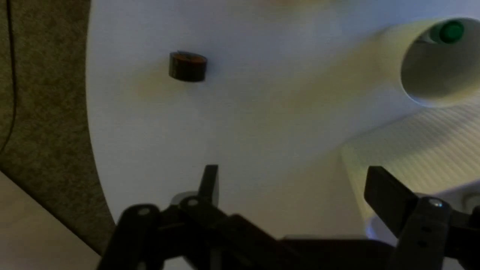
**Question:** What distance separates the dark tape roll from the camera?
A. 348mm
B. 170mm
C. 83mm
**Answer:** A.

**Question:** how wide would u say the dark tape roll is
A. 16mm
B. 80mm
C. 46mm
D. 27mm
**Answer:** C.

